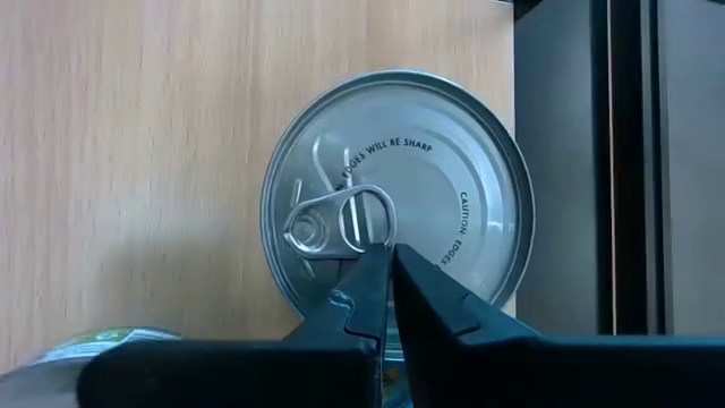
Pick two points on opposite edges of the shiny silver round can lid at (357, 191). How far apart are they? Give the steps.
Actual size ≈ 9.4 cm
Endpoints: (262, 196), (529, 184)
Size in the image = √((529 − 262)² + (196 − 184)²) = 267 px
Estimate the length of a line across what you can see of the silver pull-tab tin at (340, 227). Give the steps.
Actual size ≈ 2.2 cm
Endpoints: (330, 194), (349, 257)
Size in the image = √((349 − 330)² + (257 − 194)²) = 66 px
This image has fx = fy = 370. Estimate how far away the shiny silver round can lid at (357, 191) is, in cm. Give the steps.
Depth = focal length × actual size ÷ size in the image = 370 × 9.4 ÷ 267 = 13.0 cm
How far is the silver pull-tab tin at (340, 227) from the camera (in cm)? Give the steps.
Depth = focal length × actual size ÷ size in the image = 370 × 2.2 ÷ 66 = 12.3 cm
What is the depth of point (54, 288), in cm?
11.7
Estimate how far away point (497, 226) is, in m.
0.131
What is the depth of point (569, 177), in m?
0.217
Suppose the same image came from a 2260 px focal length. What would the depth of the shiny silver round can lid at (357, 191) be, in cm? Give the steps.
Depth = focal length × actual size ÷ size in the image = 2260 × 9.4 ÷ 267 = 79.6 cm
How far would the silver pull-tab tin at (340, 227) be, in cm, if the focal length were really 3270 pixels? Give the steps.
Depth = focal length × actual size ÷ size in the image = 3270 × 2.2 ÷ 66 = 109.0 cm
